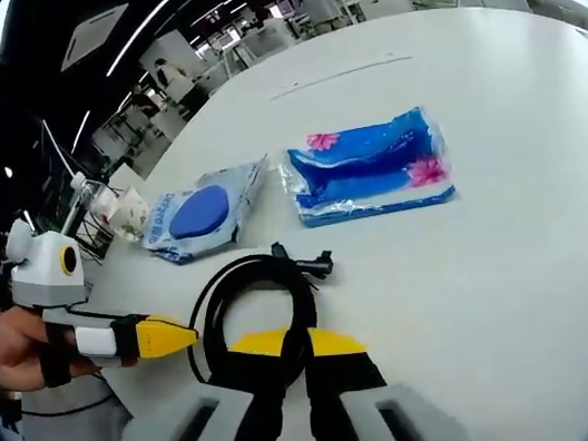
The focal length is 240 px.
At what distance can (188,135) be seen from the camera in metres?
0.628

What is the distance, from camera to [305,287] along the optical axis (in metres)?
0.150

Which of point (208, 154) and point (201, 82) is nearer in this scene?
point (208, 154)

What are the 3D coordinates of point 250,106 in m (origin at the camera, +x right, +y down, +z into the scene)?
(-0.099, -0.259, 0.483)

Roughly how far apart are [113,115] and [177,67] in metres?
2.714

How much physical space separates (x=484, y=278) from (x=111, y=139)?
5709mm

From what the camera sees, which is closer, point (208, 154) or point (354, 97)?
point (354, 97)

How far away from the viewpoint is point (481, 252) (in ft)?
0.363

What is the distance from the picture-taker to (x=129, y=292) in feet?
0.949

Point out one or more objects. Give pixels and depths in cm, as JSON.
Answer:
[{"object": "blue tissue pack", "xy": [369, 165], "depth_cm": 18.0}, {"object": "coil", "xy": [258, 300], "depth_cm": 17.3}]

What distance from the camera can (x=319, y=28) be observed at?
81.43 inches

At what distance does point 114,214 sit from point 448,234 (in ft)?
1.324

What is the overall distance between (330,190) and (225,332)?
14.5 centimetres

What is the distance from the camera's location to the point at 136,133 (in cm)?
392.6

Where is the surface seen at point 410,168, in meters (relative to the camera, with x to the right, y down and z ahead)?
(0.092, -0.041, 0.168)

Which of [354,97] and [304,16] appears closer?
[354,97]

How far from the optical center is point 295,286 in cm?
15.3

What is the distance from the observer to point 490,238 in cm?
11.1
